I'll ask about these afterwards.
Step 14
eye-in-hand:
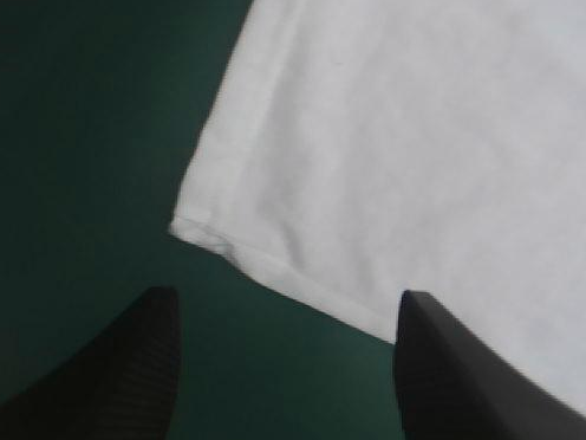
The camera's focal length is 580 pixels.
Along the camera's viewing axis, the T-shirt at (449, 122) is 21.8 centimeters out.
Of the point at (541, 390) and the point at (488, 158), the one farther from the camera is the point at (488, 158).
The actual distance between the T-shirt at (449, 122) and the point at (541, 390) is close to 14.7 centimeters.
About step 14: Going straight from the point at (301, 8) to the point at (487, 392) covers 16.3 centimeters.
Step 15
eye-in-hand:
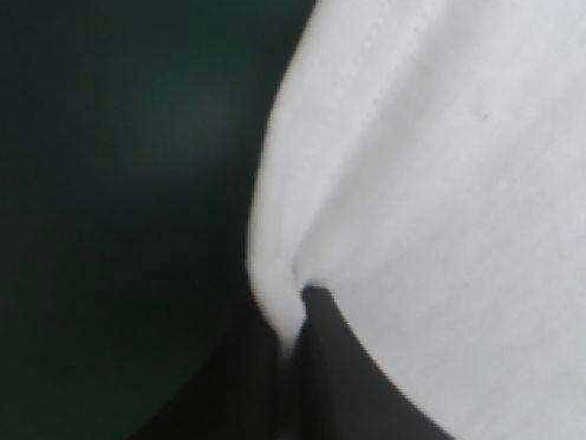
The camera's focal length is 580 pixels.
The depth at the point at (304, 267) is 12.0 centimeters.
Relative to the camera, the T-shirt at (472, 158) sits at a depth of 12.1 centimeters.
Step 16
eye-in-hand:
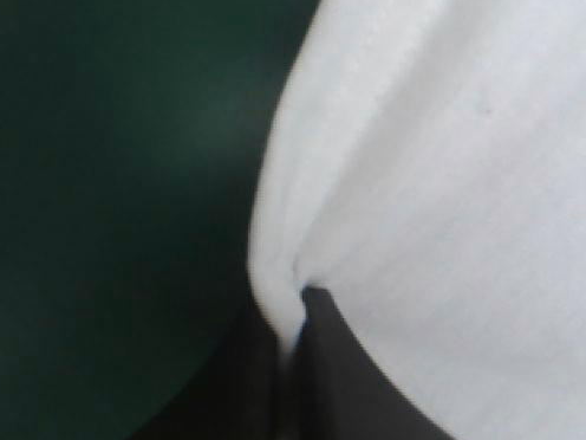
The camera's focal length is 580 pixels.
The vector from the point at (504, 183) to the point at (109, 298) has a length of 8.7 centimeters.
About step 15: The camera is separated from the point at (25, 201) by 11.1 centimeters.
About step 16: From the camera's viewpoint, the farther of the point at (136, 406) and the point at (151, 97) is the point at (136, 406).
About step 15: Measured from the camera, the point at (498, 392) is 14.2 centimeters away.
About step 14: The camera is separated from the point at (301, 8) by 21.0 centimeters.
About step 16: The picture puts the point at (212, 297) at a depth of 12.2 centimeters.
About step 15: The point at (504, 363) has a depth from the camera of 13.9 centimeters.
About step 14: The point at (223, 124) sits 22.0 centimeters from the camera.
